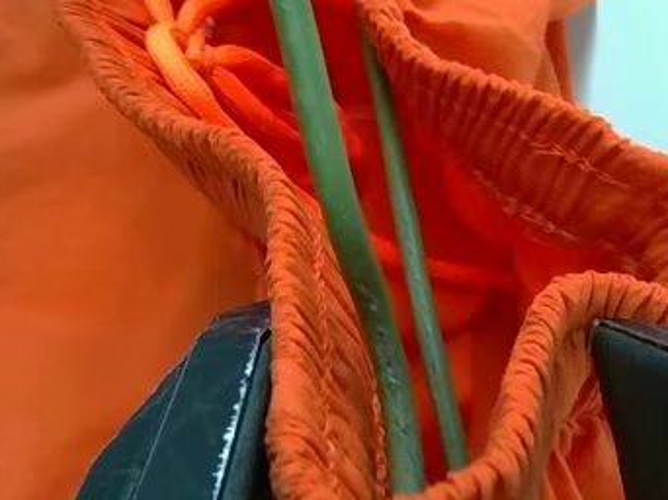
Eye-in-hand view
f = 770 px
[INFO] the surface at [493, 260] camera distance (m): 0.13
[INFO] camera proximity the surface at [489, 53] vs the surface at [288, 186]: surface at [288, 186]
[INFO] the surface at [538, 196] depth (m): 0.11
[INFO] depth reading for the surface at [364, 239] (m): 0.10
[INFO] depth of the surface at [610, 170] (m): 0.10
[INFO] line length the surface at [391, 4] to the surface at [288, 186] (m): 0.04
[INFO] the surface at [493, 260] to the surface at [364, 239] dist (m): 0.04
[INFO] the surface at [391, 4] range from camera (m): 0.12
